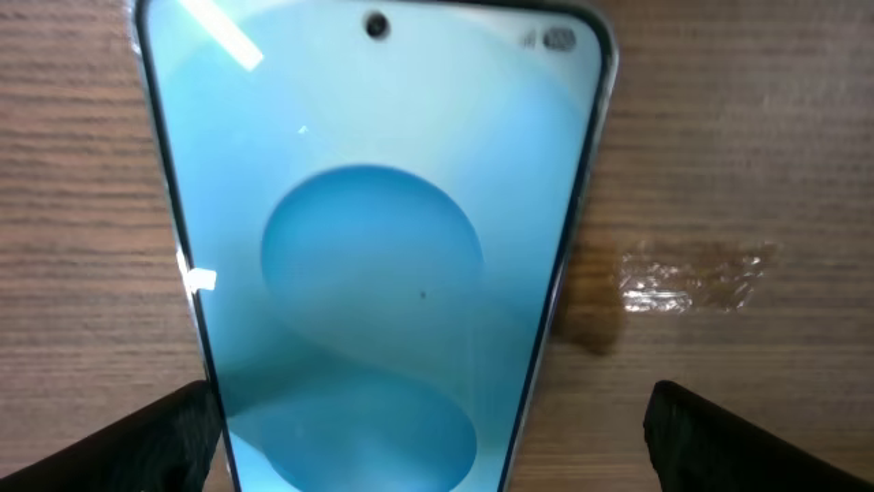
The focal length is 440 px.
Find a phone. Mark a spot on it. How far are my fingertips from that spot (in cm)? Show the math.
Where the fingertips would meet: at (434, 404), depth: about 9.5 cm
Phone: at (377, 127), depth: about 7.4 cm
Forward = object depth - fingertip depth = 7.4 - 9.5 = -2.1 cm
Right of the fingertips: about -0.9 cm
Down from the fingertips: about -5.4 cm
Total distance = sqrt(forward^2 + right^2 + down^2) = sqrt((-2.1)^2 + (-0.9)^2 + (-5.4)^2) = 5.9 cm
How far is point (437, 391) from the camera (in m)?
0.101
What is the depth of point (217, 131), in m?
0.074
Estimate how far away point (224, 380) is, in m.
0.098
